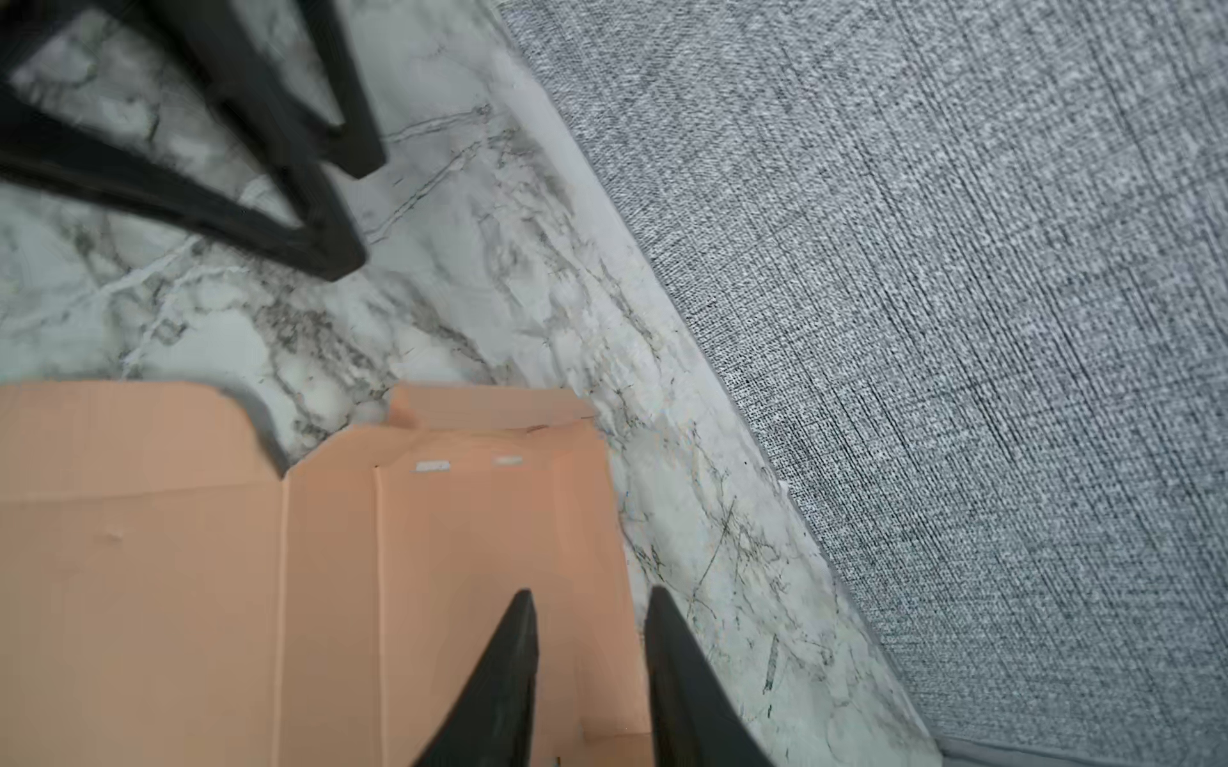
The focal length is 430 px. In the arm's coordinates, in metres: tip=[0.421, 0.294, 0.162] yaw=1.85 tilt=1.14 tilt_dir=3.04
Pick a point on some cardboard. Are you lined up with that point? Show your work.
Cardboard: pixel (245, 616)
Spot straight below the gripper: (390, 631)
Gap right in the picture ≈ -0.055 m
Gap up in the picture ≈ 0.003 m
Picture right, in the arm's axes = (cos(yaw), sin(yaw)) = (cos(1.85), sin(1.85)) = (-0.276, 0.961)
Picture up, in the arm's axes = (-sin(yaw), cos(yaw)) = (-0.961, -0.276)
Move = gap right · picture right + gap up · picture up = -0.055 · (-0.276, 0.961) + 0.003 · (-0.961, -0.276) = (0.012, -0.054) m
Target = tip + move = (0.421, 0.294) + (0.012, -0.054) = (0.433, 0.240) m
Length of the move = √(0.012² + (-0.054)²) = 0.055 m
Lined up (within 0.02 m)? 0.055 ≥ 0.02, so no
